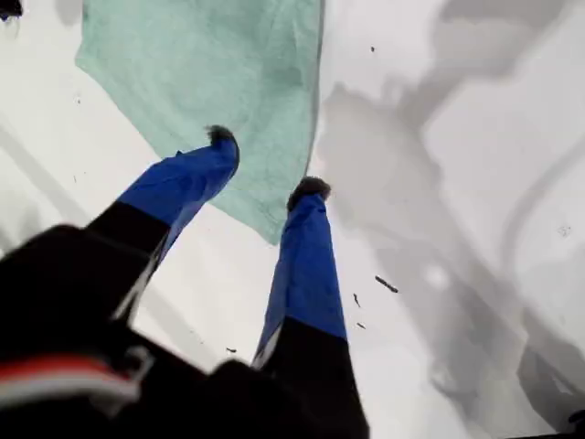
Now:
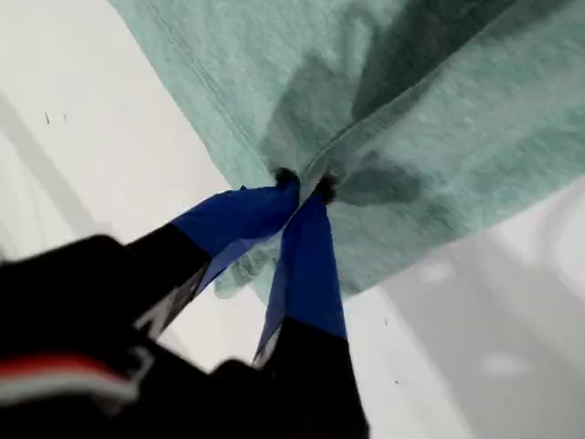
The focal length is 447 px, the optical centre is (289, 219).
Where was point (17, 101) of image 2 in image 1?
[71, 146]
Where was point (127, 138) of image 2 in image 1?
[132, 141]
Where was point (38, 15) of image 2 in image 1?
[87, 90]
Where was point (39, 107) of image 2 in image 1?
[84, 144]
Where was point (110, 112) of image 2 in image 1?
[123, 130]
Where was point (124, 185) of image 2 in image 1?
[131, 173]
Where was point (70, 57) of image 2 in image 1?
[103, 106]
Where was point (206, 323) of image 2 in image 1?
[182, 256]
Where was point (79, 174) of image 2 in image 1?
[105, 178]
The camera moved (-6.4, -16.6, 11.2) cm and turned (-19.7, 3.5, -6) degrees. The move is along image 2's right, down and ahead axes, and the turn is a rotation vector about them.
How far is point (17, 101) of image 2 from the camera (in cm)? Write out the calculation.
Match in image 1: (71, 146)
Lens distortion: small
With the camera's turn undone = (71, 146) rotated by (19.7, -3.5, 6) degrees = (21, -64)
Disparity in y = -64 - 101 = -165 px
Pixels from centre = -64 - 219 = -283 px
Depth = (focal length · move down - pixels from centre · move ahead) / disparity = (447 · (-16.6) - (-283) · 11.2) / (-165) = (-7420.2 - (-3169.6)) / (-165) = -4250.6 / (-165) = 25.8 cm
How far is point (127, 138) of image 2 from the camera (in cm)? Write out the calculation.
Match in image 1: (132, 141)
Lens distortion: small
With the camera's turn undone = (132, 141) rotated by (19.7, -3.5, 6) degrees = (95, -61)
Disparity in y = -61 - 138 = -199 px
Pixels from centre = -61 - 219 = -280 px
Depth = (focal length · move down - pixels from centre · move ahead) / disparity = (447 · (-16.6) - (-280) · 11.2) / (-199) = (-7420.2 - (-3136)) / (-199) = -4284.2 / (-199) = 21.5 cm
